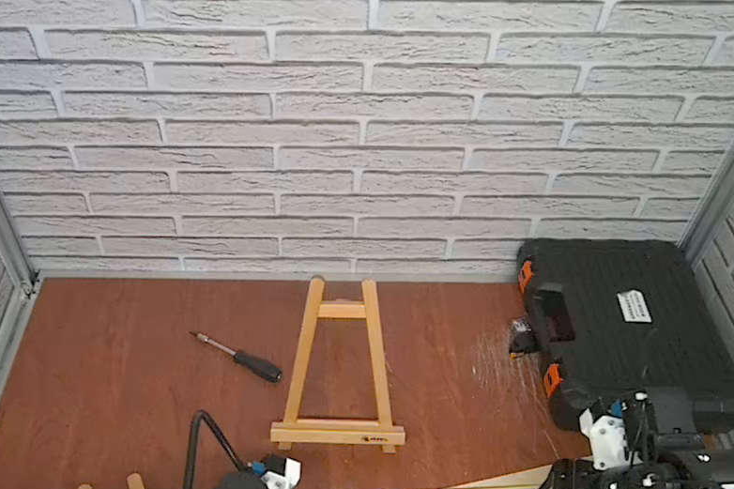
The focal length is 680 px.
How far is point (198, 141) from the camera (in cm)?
105.9
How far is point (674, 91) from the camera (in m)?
1.000
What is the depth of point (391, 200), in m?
1.154
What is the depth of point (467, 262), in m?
1.249
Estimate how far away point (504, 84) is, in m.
0.983
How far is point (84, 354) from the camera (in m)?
1.122
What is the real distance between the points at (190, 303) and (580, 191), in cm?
68.8
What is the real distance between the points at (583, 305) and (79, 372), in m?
0.825
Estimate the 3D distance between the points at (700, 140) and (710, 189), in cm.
10.3
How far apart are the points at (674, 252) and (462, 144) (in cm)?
44.2
